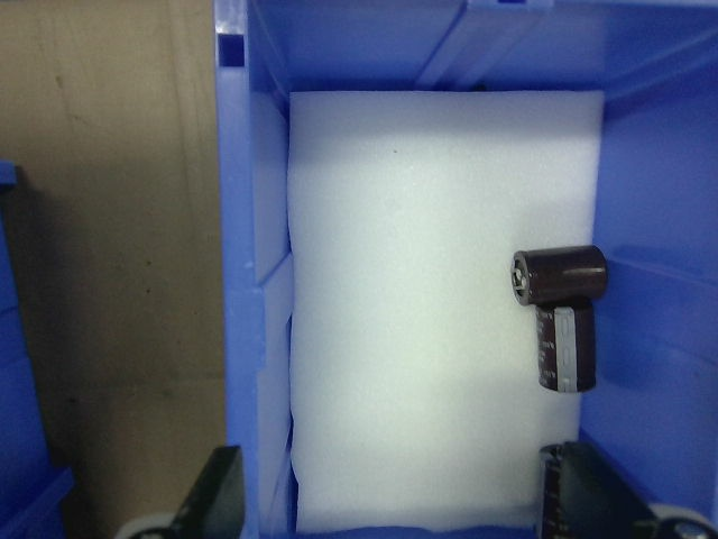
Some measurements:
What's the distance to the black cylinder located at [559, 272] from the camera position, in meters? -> 0.263
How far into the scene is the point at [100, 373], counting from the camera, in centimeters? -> 31.8
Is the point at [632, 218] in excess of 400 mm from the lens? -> no
